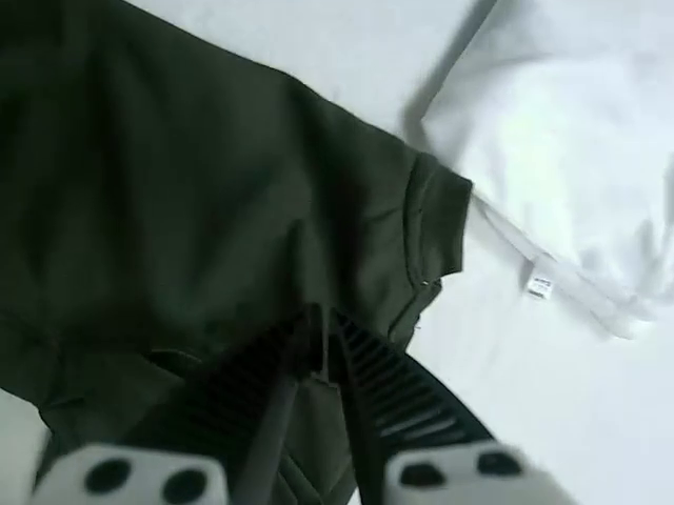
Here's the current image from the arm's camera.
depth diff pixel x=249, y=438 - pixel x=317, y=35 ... -0.144m
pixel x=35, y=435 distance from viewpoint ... 0.195m
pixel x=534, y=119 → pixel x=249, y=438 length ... 0.211m
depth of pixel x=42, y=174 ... 0.196m
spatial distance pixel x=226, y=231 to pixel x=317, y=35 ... 0.104m
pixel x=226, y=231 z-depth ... 0.207m
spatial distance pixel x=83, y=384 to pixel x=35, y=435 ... 0.035m
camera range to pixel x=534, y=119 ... 0.235m
